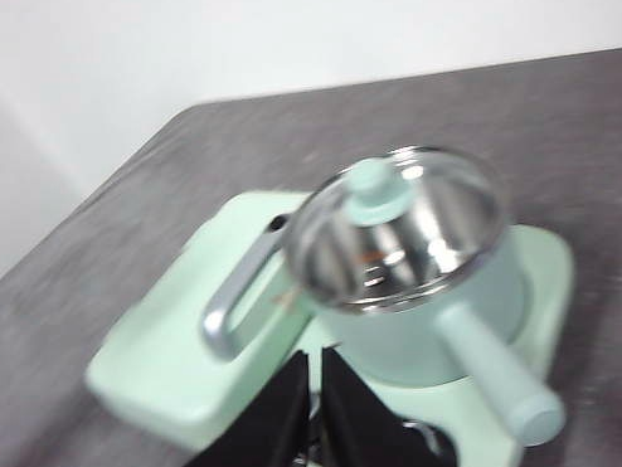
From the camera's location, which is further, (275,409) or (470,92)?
(470,92)

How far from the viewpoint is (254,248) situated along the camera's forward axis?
46.0 centimetres

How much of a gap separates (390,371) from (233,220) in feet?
0.837

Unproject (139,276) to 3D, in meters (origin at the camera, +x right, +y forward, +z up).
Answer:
(-0.224, 0.743, -0.056)

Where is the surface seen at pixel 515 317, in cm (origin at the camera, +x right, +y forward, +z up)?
(13.7, 38.1, -5.7)

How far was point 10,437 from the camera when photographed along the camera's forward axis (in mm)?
604

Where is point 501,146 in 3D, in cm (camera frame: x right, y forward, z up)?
(21.4, 63.6, 9.7)

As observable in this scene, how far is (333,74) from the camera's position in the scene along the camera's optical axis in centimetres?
93.6

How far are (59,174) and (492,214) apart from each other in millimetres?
1550

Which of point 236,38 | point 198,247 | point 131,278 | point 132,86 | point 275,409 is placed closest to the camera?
point 275,409

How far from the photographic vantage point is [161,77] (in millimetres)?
1155

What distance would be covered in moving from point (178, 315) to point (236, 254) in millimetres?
76

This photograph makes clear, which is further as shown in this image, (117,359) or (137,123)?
(137,123)

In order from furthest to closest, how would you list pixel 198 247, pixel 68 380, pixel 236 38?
1. pixel 236 38
2. pixel 68 380
3. pixel 198 247

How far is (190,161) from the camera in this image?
37.27 inches

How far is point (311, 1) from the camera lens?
859 mm

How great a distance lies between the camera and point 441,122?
72.4 cm

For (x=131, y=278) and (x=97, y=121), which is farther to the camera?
(x=97, y=121)

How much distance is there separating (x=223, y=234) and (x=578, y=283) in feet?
1.060

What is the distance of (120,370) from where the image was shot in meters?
0.471

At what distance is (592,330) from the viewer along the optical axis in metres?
0.427

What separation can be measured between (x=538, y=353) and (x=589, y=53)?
19.27 inches

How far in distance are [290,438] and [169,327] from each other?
16.49 inches
